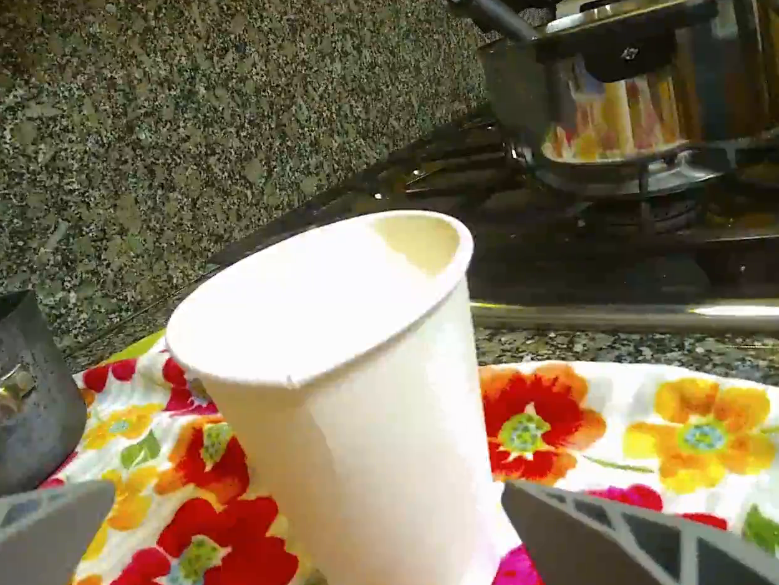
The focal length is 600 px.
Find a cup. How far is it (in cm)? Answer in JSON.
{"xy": [347, 436], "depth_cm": 13.3}
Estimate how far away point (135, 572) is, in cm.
24.4
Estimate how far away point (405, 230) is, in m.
0.177
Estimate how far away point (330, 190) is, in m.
0.778
